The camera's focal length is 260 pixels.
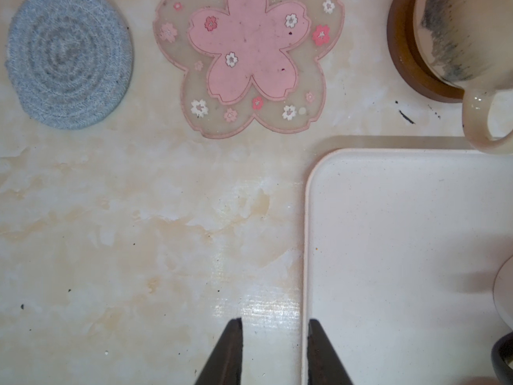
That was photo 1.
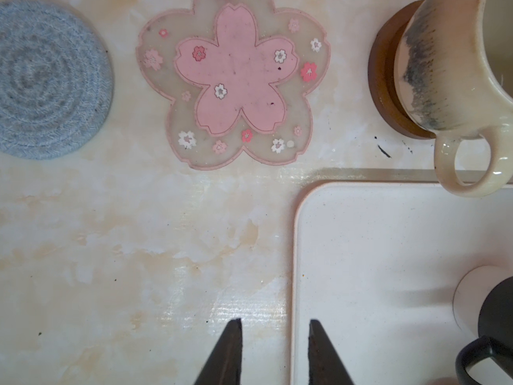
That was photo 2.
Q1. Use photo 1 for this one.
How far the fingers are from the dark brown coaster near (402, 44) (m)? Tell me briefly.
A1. approx 0.212m

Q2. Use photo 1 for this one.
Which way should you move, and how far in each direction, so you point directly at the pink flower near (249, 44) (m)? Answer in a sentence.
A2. Correction is 0.017m to the left and 0.085m up.

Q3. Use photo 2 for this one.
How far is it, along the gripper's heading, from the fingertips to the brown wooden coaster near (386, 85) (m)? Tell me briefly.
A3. About 0.169m.

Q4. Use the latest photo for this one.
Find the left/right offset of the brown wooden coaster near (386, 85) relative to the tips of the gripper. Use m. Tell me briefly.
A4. Something like 0.097m to the right.

